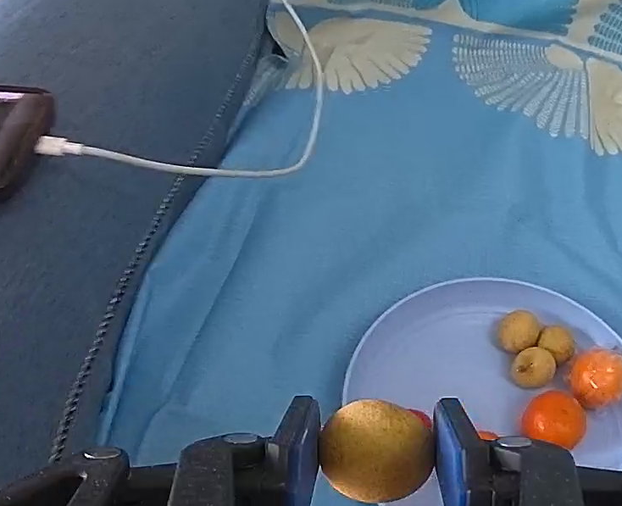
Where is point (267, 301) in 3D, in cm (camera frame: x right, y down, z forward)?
(-2.9, 3.2, 41.5)

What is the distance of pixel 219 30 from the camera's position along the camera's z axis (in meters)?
0.47

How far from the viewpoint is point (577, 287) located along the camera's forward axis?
0.42 metres

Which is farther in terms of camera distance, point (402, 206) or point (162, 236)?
point (402, 206)

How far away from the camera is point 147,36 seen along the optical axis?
400mm

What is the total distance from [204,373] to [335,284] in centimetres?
10.7

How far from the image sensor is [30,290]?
28.5 cm

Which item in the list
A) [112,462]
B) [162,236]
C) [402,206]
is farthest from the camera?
[402,206]

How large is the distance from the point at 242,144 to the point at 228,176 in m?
0.04

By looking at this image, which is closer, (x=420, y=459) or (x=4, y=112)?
(x=420, y=459)

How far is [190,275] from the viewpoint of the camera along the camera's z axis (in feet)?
1.40

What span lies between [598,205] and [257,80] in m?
0.33

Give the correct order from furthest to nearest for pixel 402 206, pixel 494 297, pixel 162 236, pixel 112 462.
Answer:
pixel 402 206
pixel 162 236
pixel 494 297
pixel 112 462

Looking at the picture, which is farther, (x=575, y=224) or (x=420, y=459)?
(x=575, y=224)

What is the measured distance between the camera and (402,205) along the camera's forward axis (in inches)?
18.50

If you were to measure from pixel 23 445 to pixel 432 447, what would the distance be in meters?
0.23

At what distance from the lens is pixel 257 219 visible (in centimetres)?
46.4

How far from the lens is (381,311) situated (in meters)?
0.41

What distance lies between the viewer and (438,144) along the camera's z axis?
51.7 centimetres

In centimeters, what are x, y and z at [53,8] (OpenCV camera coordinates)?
(-17.6, -16.2, 37.6)

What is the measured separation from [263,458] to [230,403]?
0.27 m

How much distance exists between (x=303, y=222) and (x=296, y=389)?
0.447 ft

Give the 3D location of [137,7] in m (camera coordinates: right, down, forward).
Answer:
(-0.124, -0.170, 0.406)
